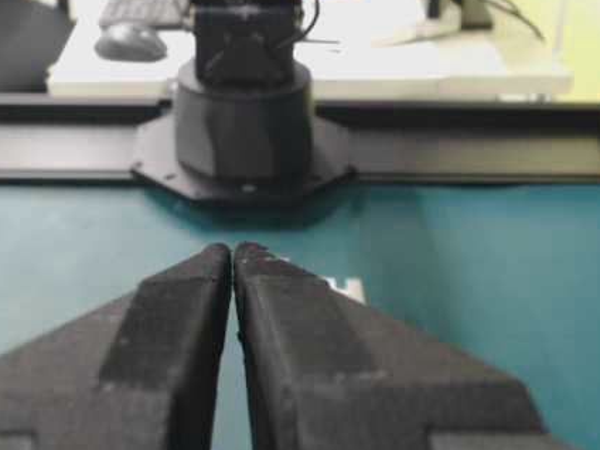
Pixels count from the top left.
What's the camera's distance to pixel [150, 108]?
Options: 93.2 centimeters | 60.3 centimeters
93.2 centimeters
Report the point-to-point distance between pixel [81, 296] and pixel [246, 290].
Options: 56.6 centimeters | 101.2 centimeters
56.6 centimeters
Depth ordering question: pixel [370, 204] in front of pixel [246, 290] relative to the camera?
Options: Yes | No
No
